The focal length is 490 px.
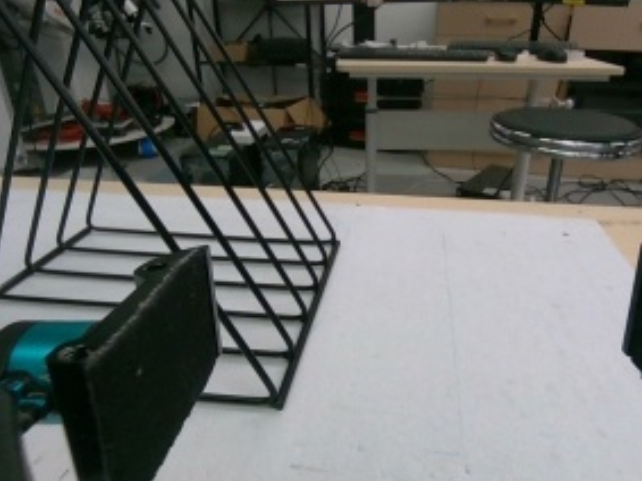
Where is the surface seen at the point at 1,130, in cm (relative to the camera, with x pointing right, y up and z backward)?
(-133.9, 46.3, -221.7)

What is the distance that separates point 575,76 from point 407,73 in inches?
18.32

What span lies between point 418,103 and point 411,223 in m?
2.387

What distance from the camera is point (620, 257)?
324 mm

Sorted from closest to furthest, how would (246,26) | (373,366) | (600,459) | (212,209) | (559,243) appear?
(600,459) < (373,366) < (559,243) < (212,209) < (246,26)

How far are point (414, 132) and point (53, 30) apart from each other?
192.2 cm

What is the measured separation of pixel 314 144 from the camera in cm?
192.2

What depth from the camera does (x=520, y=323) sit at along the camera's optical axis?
0.851 ft

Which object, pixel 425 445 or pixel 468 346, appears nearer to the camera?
pixel 425 445

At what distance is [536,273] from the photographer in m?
0.307

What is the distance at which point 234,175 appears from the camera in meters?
1.634

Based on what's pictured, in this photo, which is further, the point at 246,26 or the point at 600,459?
the point at 246,26

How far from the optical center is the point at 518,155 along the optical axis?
70.42 inches

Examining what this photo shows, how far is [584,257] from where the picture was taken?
0.326m

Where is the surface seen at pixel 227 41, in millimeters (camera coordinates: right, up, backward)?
(-587, 1272, -3252)

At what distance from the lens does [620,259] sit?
320 mm

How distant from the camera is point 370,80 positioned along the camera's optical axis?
1.707m

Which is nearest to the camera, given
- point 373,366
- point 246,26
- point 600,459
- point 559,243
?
point 600,459

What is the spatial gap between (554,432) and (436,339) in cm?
7.4

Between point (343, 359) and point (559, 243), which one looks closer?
point (343, 359)

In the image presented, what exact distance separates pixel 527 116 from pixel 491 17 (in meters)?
1.423

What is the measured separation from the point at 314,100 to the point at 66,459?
9.068 feet

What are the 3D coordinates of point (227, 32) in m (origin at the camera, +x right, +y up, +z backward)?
(-0.587, 1.330, -3.253)
